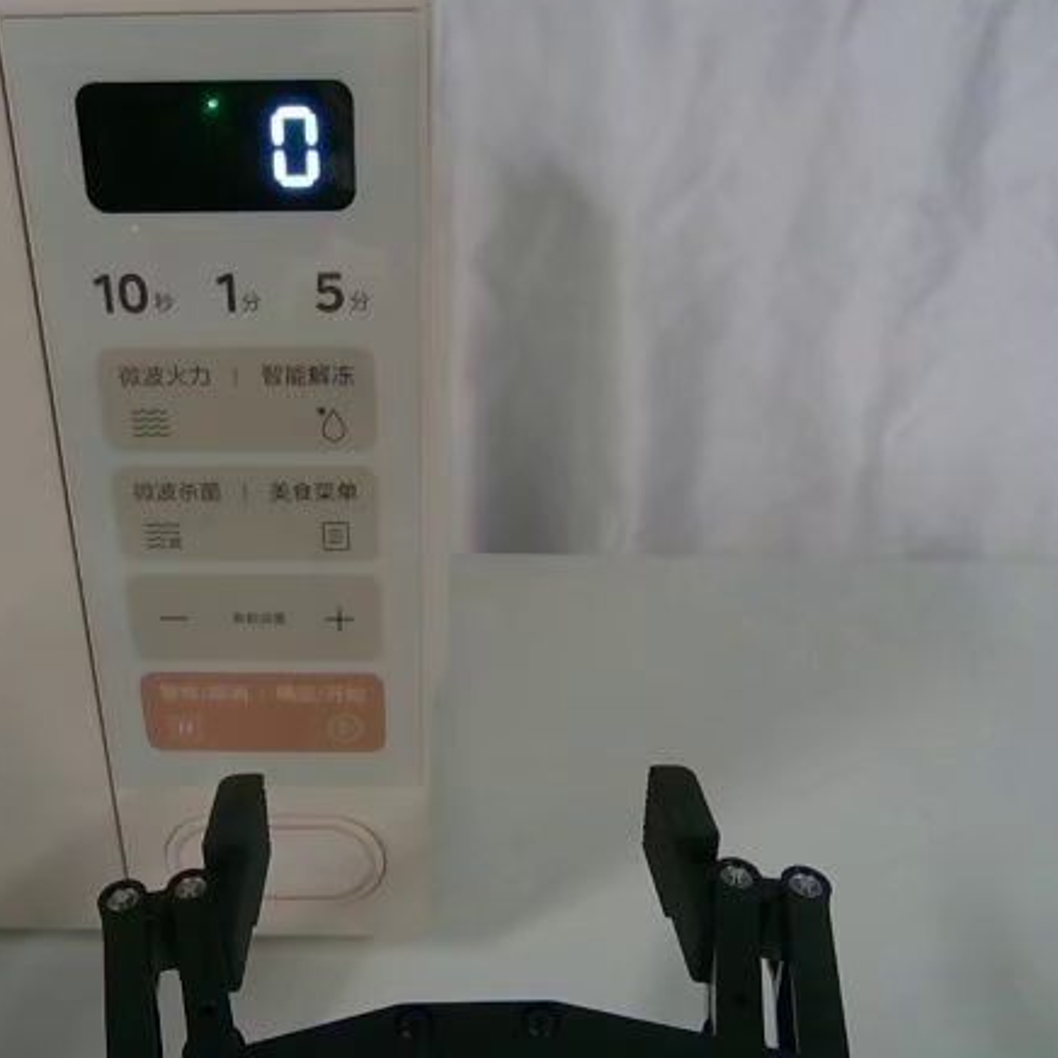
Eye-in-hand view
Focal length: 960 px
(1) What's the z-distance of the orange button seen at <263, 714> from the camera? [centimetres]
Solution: around 23.2 centimetres
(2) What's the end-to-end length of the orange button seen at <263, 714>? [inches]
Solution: around 2.3 inches
